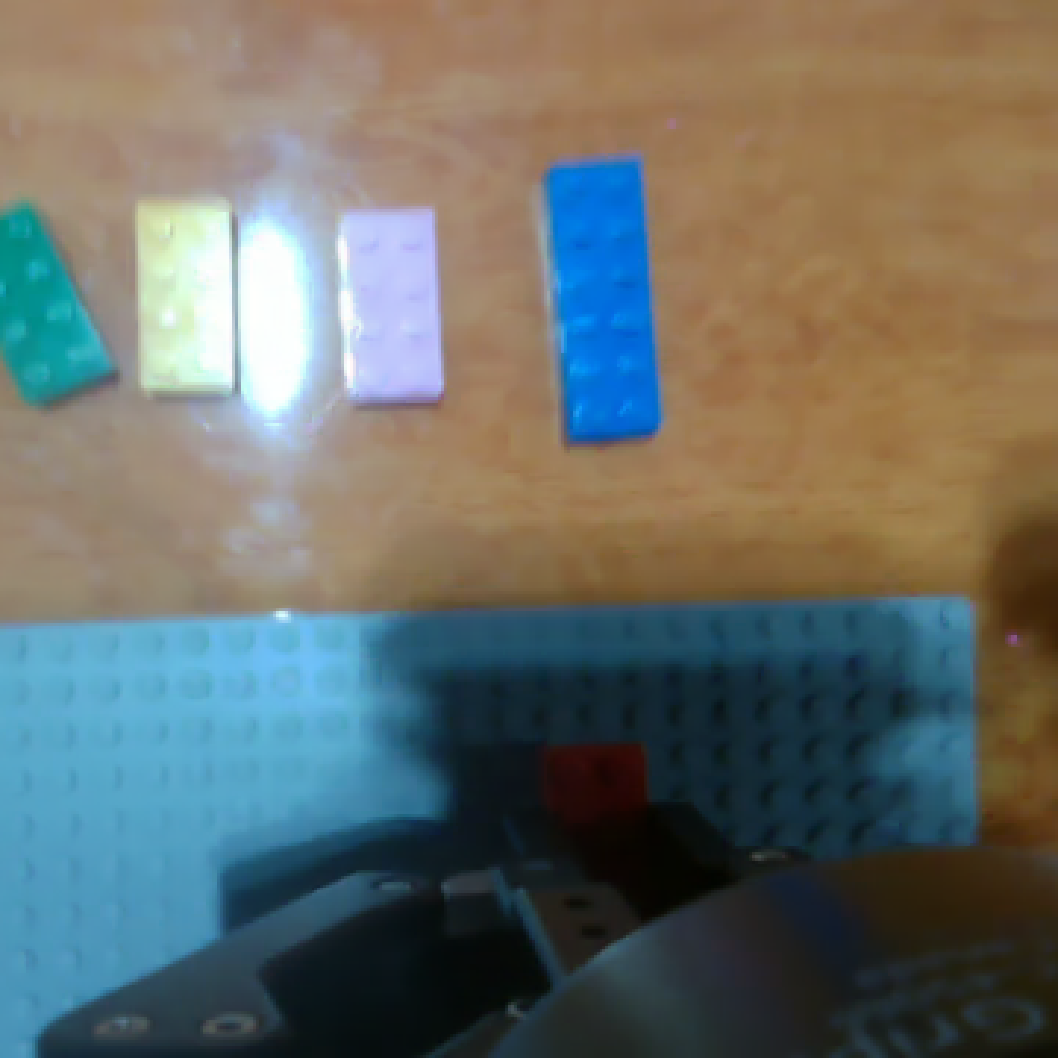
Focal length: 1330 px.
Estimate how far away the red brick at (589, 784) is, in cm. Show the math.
Real span ≈ 1.5 cm
Endpoints: (541, 788), (644, 781)
Span in the image = √((644 − 541)² + (788 − 781)²) = 103 px
Depth = focal length × real span ÷ span in the image = 1330 × 1.5 ÷ 103 = 19.4 cm
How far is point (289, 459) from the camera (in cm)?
23.8
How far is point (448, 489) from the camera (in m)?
0.239
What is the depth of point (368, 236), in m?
0.227
